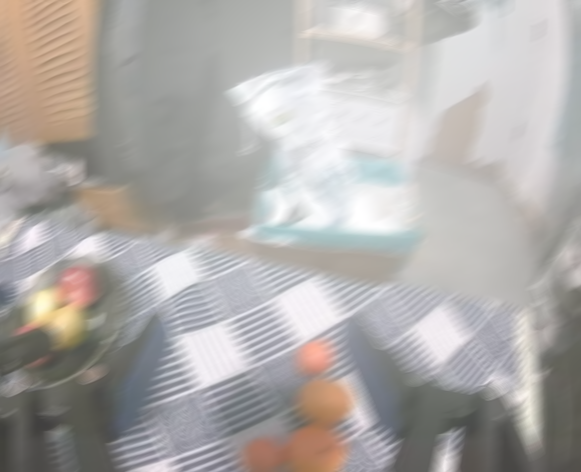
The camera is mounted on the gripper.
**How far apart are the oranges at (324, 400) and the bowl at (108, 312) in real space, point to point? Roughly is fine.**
35 cm.

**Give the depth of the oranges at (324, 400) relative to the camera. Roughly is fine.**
27 cm.

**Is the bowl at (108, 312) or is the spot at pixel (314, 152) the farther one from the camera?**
The spot at pixel (314, 152).

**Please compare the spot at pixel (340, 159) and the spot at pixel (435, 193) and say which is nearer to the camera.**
The spot at pixel (340, 159).

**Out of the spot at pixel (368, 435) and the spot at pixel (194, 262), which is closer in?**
The spot at pixel (368, 435).

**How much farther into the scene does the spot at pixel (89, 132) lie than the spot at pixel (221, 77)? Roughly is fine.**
15 cm.

